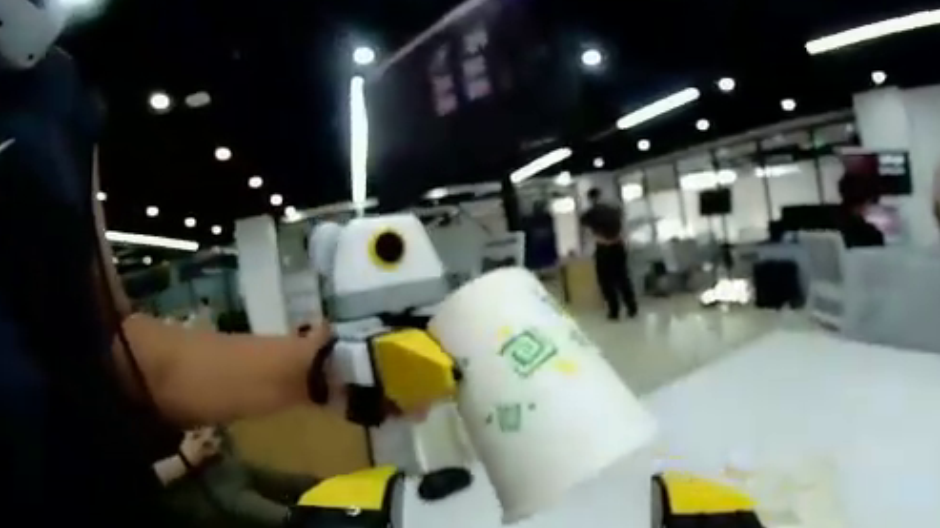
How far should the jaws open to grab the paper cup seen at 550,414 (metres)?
~0.054m
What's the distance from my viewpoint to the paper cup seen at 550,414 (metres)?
~0.126m
